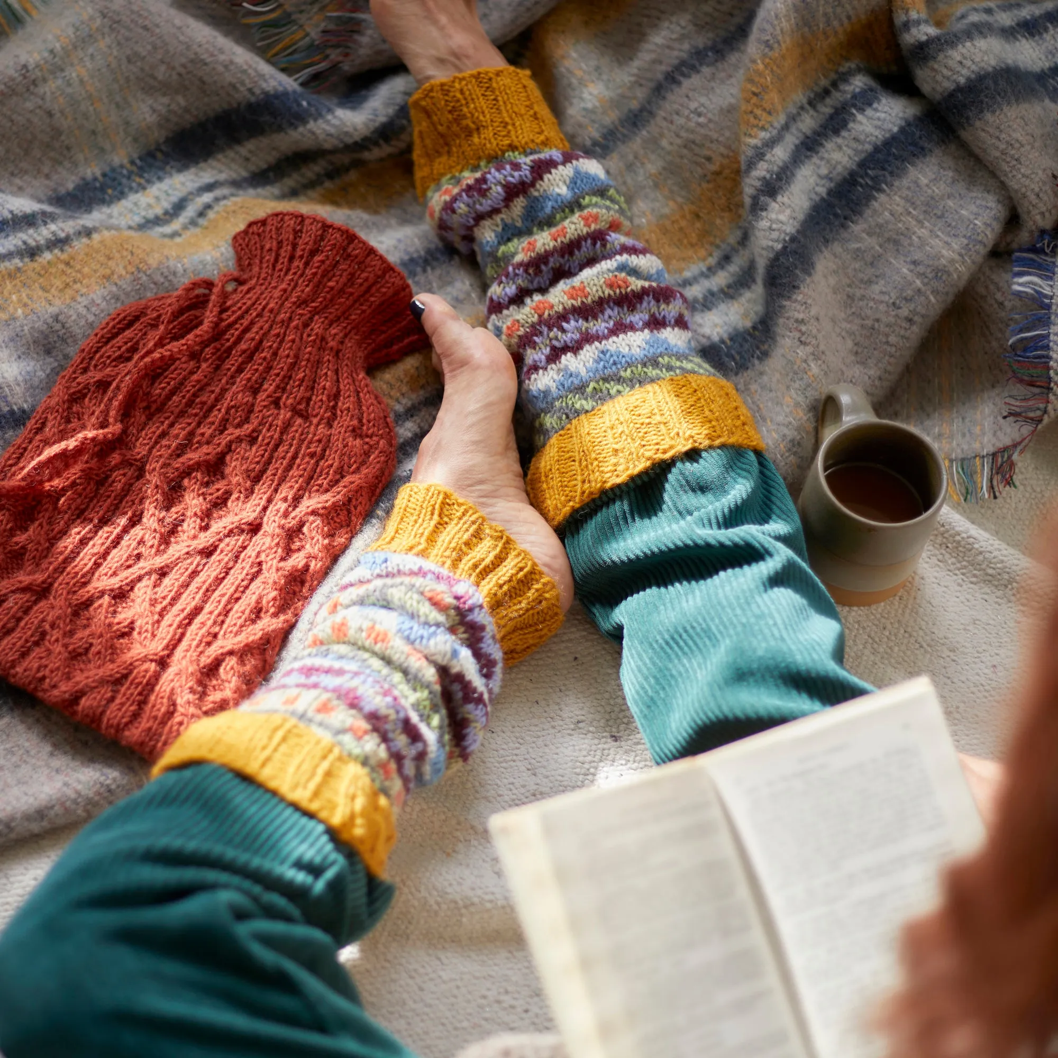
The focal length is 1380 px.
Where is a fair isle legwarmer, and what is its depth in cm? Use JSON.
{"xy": [569, 295], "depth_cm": 88.3}
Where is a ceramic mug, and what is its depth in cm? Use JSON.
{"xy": [867, 499], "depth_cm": 84.2}
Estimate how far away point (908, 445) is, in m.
0.827
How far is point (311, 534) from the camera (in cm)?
82.7
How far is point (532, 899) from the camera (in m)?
0.607
